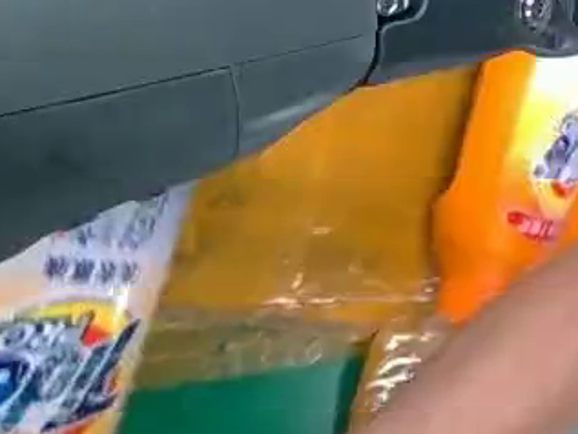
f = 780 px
Query: How far away from the viewer does point 505,72 sit?
Result: 15.6 inches
Query: How far into the scene is point 465,134, counting from the camera?
Result: 17.8 inches
Query: How much distance lies between point 465,134 and point 496,177, point to point?
Result: 2.2 inches
Query: How far are point 396,101 and point 429,243 from each other?
Result: 3.8 inches
